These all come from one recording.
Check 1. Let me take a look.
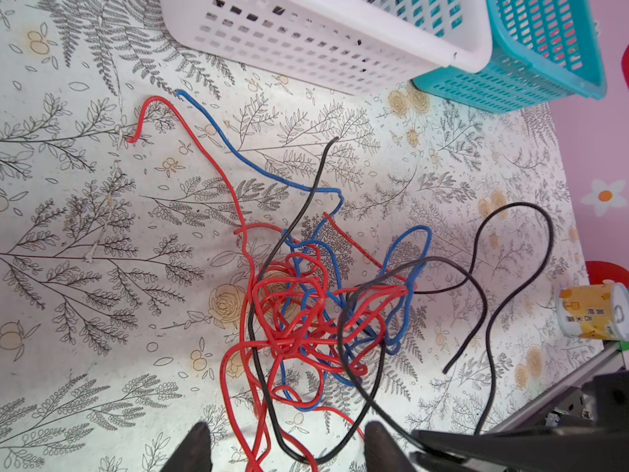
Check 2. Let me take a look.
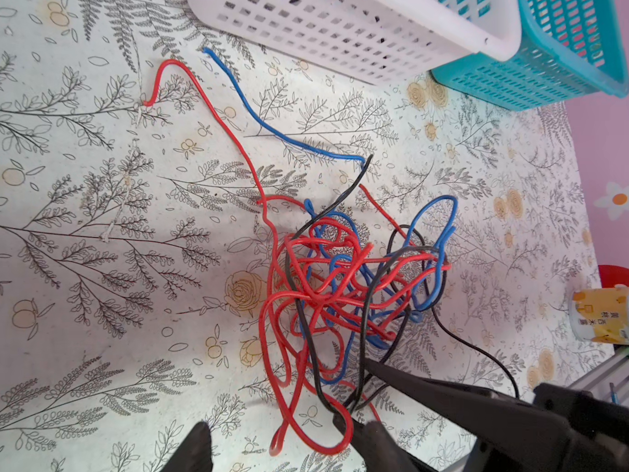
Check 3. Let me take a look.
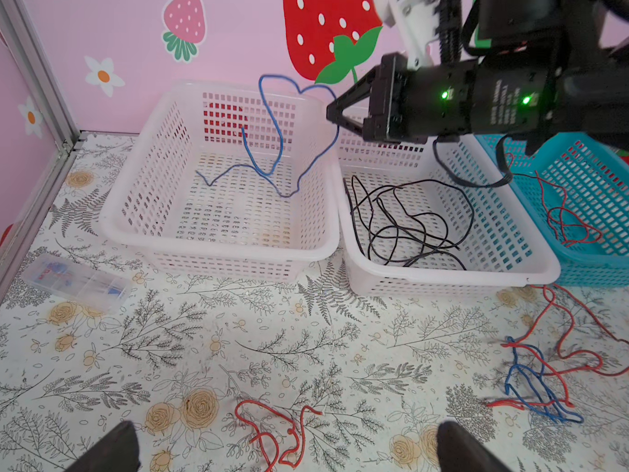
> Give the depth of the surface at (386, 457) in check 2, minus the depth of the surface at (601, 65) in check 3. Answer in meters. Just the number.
-0.15
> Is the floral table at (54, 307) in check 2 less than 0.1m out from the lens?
no
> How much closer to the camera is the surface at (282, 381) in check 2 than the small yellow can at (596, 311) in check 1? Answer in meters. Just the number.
0.23
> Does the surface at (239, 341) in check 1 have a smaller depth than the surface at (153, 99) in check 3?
yes
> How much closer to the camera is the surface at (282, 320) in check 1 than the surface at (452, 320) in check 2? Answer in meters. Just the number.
0.11
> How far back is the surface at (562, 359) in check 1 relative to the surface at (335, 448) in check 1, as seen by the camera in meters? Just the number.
0.23
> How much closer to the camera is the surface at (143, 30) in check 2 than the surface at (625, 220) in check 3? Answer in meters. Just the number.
0.36
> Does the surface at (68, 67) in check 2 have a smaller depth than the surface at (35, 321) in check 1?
no
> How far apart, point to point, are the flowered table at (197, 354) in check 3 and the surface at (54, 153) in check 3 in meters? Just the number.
0.50
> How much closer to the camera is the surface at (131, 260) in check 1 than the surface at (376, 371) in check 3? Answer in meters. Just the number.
0.19
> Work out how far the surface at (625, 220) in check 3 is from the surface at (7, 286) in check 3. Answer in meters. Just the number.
0.93
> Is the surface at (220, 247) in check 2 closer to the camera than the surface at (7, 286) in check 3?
yes
